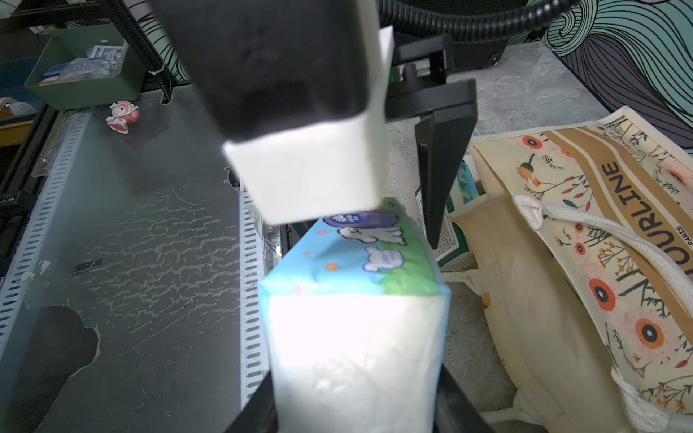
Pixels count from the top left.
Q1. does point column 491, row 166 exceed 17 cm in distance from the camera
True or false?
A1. true

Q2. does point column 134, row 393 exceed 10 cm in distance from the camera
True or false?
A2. true

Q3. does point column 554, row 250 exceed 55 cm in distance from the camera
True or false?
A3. false

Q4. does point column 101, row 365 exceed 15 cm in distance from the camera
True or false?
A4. true

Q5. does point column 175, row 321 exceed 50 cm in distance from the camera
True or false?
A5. false

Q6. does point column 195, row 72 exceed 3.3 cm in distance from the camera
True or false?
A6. true

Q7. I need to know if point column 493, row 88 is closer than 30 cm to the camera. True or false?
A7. false

